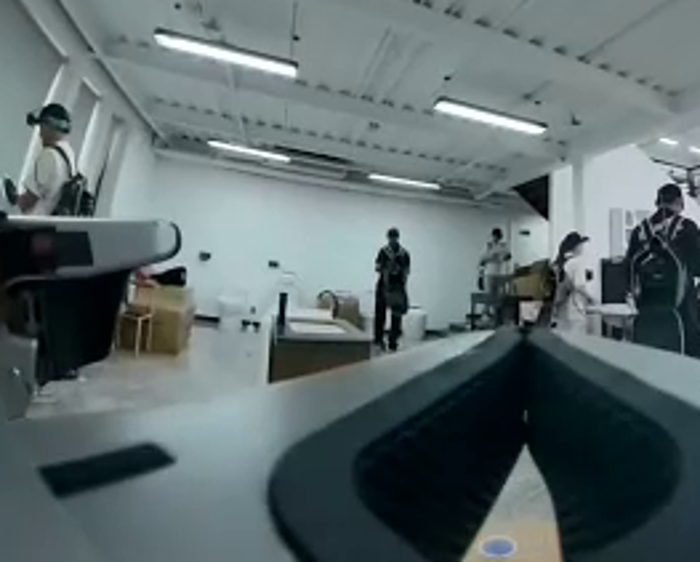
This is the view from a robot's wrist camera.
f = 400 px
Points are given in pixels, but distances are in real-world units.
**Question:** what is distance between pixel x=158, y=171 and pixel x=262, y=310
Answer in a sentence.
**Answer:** Measured point to point, pixel x=158, y=171 and pixel x=262, y=310 are 247 centimetres apart.

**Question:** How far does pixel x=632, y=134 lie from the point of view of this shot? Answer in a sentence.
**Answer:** The distance from the camera to pixel x=632, y=134 comes out to 327 centimetres.

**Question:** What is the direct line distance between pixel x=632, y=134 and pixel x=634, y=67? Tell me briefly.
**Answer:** distance from pixel x=632, y=134 to pixel x=634, y=67 is roughly 109 centimetres

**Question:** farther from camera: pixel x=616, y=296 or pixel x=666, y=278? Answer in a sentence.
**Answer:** Of pixel x=616, y=296 and pixel x=666, y=278, the more distant from the viewpoint is pixel x=616, y=296.

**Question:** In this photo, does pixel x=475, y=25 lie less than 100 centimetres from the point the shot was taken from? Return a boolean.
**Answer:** False

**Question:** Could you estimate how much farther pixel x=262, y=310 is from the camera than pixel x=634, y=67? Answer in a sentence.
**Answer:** From the viewpoint, pixel x=262, y=310 is farther than pixel x=634, y=67 by approximately 413 centimetres.

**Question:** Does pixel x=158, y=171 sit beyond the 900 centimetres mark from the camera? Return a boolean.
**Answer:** False

